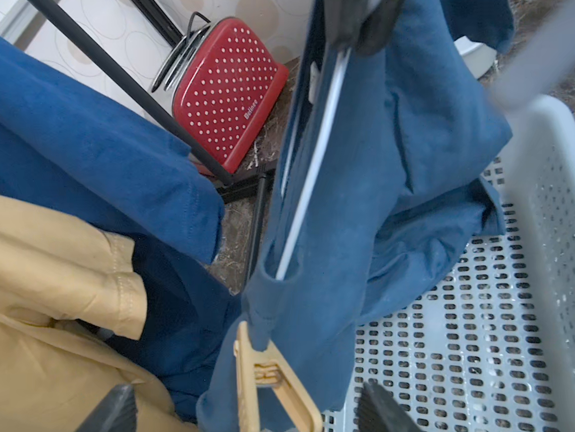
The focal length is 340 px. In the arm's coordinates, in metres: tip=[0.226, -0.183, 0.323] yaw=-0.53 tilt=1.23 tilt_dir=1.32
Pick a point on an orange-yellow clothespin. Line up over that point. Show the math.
Orange-yellow clothespin: pixel (263, 368)
Going straight down, the gripper lands at: (326, 419)
Offset right in the picture ≈ -0.026 m
Offset up in the picture ≈ 0.021 m
Picture right, in the arm's axes = (cos(yaw), sin(yaw)) = (cos(-0.53), sin(-0.53)) = (0.863, -0.506)
Picture up, in the arm's axes = (-sin(yaw), cos(yaw)) = (0.506, 0.863)
Move = offset right * picture right + offset up * picture up = -0.026 * (0.863, -0.506) + 0.021 * (0.506, 0.863) = (-0.012, 0.031) m
Goal = tip + move = (0.226, -0.183) + (-0.012, 0.031) = (0.214, -0.152) m
Length of the move = sqrt((-0.012)^2 + 0.031^2) = 0.033 m
Lined up before moving (within 0.02 m)? 0.033 >= 0.02, so no
